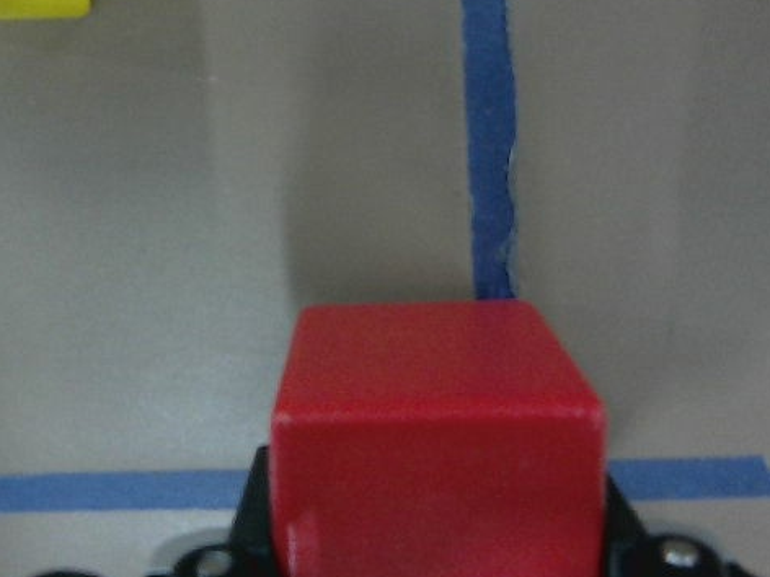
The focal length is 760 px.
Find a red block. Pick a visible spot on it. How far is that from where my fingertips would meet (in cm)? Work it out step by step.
Where the fingertips would meet: pixel (421, 483), depth ≈ 16.0 cm
Red block: pixel (436, 462), depth ≈ 11.3 cm
Forward = object depth − fingertip depth = 11.3 − 16.0 = -4.7 cm
Right of the fingertips ≈ -0.1 cm
Down from the fingertips ≈ -2.0 cm
Distance = √(forward² + right² + down²) = √((-4.7)² + (-0.1)² + (-2.0)²) = 5.1 cm
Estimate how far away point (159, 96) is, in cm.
15.6
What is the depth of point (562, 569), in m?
0.116
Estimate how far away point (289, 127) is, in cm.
15.5
